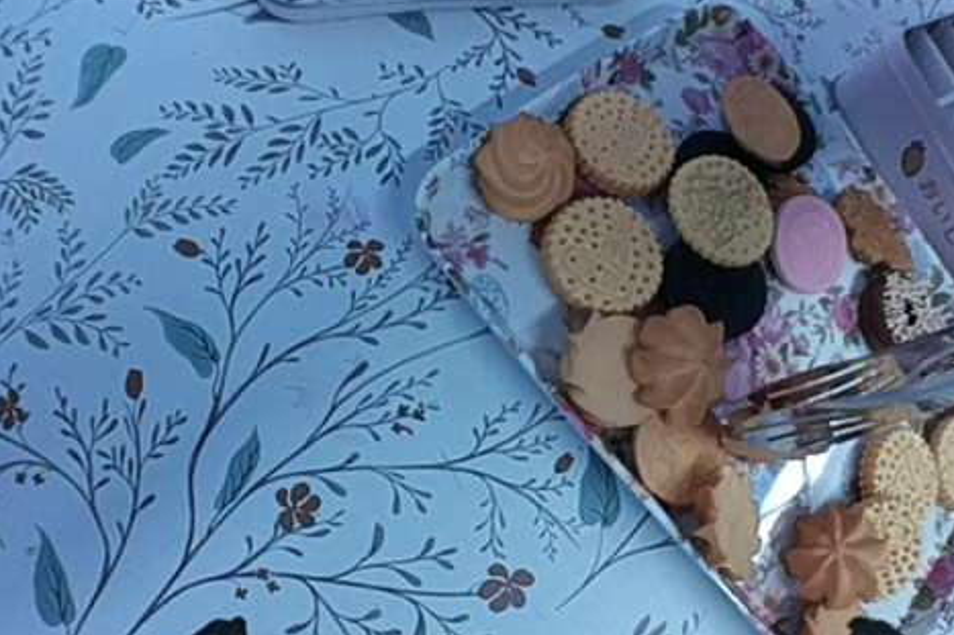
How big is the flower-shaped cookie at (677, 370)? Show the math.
Actual size ≈ 3.9 cm
Opposite edges: (664, 412), (698, 310)
Size in pixels = sqrt((698 - 664)^2 + (412 - 310)^2) = 108 px
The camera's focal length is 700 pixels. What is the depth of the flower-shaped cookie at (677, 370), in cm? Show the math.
Depth = focal length * actual size / size in pixels = 700 * 3.9 / 108 = 25.3 cm
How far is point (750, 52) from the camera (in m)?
0.327
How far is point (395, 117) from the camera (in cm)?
25.9
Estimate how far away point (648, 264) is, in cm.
26.2
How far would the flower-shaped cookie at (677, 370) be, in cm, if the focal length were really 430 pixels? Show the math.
Depth = focal length * actual size / size in pixels = 430 * 3.9 / 108 = 15.5 cm
